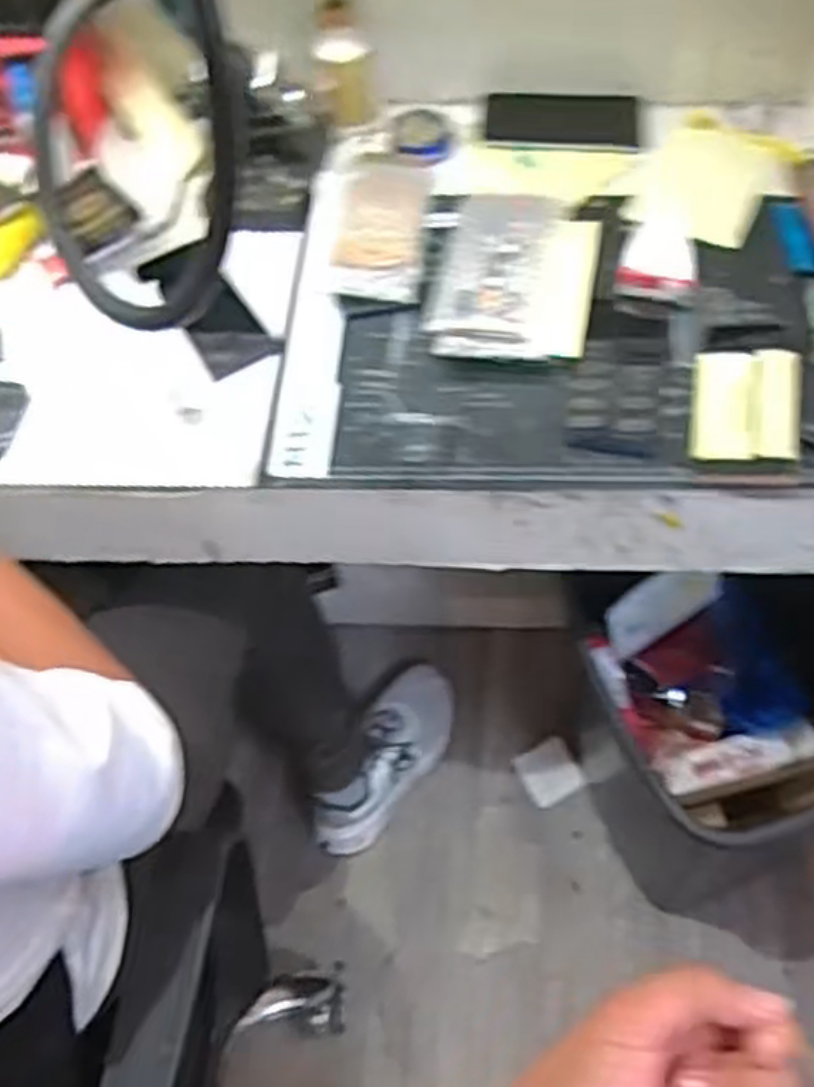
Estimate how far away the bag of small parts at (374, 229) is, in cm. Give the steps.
Endpoints: (389, 156), (372, 300)
True span ≈ 12.9 cm
Apparent span = √((389 - 372)² + (300 - 156)²) = 145 px
Focal length ≈ 1000 px
Distance from the camera = focal length · true span / apparent span = 1000 · 12.9 / 145 = 89.0 cm
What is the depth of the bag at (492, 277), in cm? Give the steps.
Endpoints: (492, 194), (492, 360)
True span ≈ 14.0 cm
Apparent span = 360 - 194 = 166 px
Distance from the camera = focal length · true span / apparent span = 1000 · 14.0 / 166 = 84.3 cm
